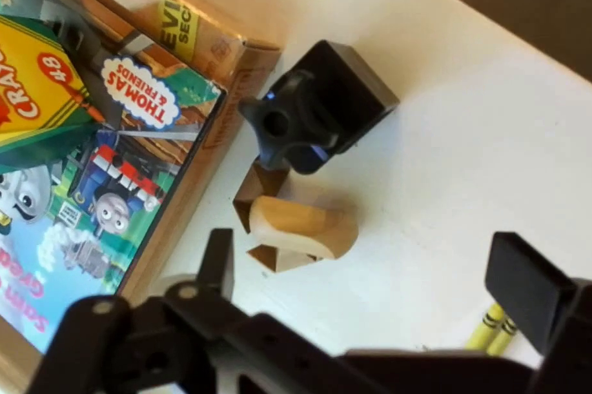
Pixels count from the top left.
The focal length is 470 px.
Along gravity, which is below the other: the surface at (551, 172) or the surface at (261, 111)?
The surface at (551, 172).
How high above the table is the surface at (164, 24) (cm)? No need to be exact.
5 cm.
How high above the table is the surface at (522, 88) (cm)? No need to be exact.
0 cm.
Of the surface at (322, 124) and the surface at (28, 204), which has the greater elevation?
The surface at (322, 124).
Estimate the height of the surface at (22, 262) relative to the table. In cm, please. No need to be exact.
6 cm.
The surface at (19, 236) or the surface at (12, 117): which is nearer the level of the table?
The surface at (19, 236).
